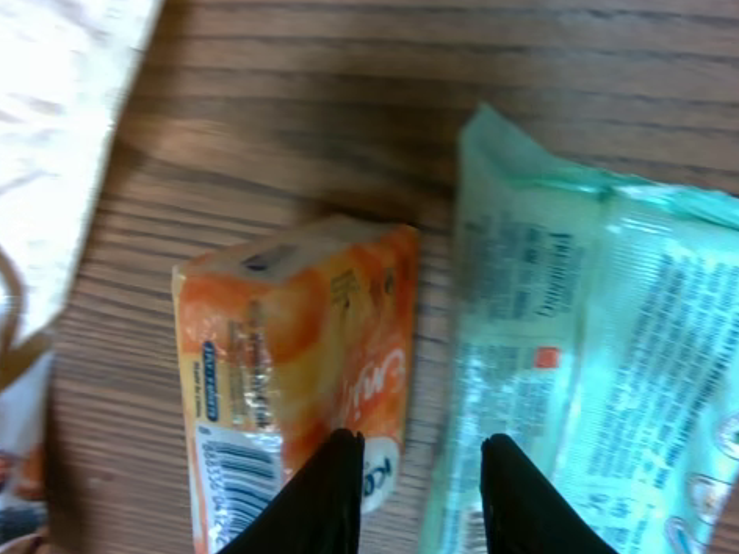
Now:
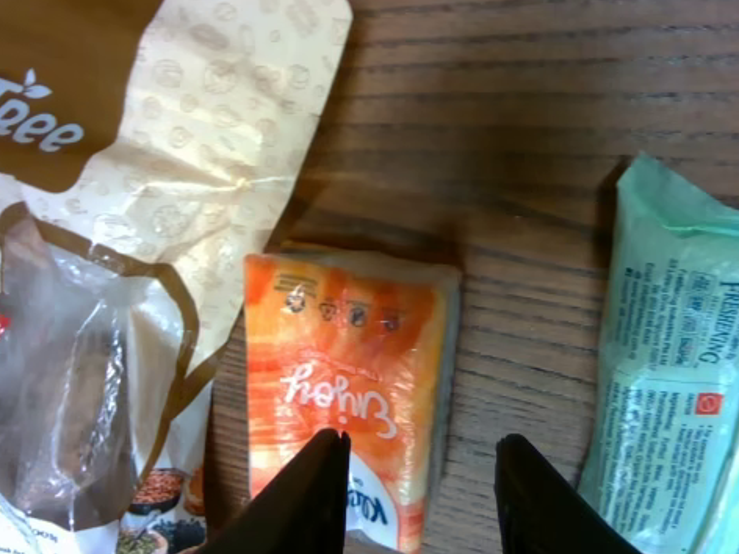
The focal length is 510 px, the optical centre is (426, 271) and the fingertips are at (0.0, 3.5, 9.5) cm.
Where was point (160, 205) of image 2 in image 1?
out of view
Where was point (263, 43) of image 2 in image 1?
out of view
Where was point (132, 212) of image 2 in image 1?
out of view
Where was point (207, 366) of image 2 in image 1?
[41, 337]
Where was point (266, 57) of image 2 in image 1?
out of view
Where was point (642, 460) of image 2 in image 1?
[487, 416]
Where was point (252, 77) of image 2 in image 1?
[58, 1]
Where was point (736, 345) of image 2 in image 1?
[569, 297]
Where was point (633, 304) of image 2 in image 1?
[473, 258]
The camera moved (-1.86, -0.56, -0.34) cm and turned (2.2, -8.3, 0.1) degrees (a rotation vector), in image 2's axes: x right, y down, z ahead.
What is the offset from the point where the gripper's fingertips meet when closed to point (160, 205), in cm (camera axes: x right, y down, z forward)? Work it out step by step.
Match in image 1: out of view, so can't triangulate
Depth by eye: about 11.6 cm
Right of the camera = (x - centre x) * depth / focal length = (160 - 426) * 11.6 / 510 = -6.1 cm
Down from the camera = (y - centre y) * depth / focal length = (205 - 271) * 11.6 / 510 = -1.5 cm
Offset = (right, down, depth) - fingertips = (-6.1, -1.5, 11.6) - (0.0, 3.5, 9.5) = (-6.1, -5.0, 2.1) cm
Between the fingers? no
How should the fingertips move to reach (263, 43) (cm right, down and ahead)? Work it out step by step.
Match in image 1: out of view, so can't triangulate
Depth by eye: about 11.5 cm
Right of the camera = (x - centre x) * depth / focal length = (263 - 426) * 11.5 / 510 = -3.7 cm
Down from the camera = (y - centre y) * depth / focal length = (43 - 271) * 11.5 / 510 = -5.1 cm
Offset = (right, down, depth) - fingertips = (-3.7, -5.1, 11.5) - (0.0, 3.5, 9.5) = (-3.7, -8.6, 2.0) cm
Between the fingers? no
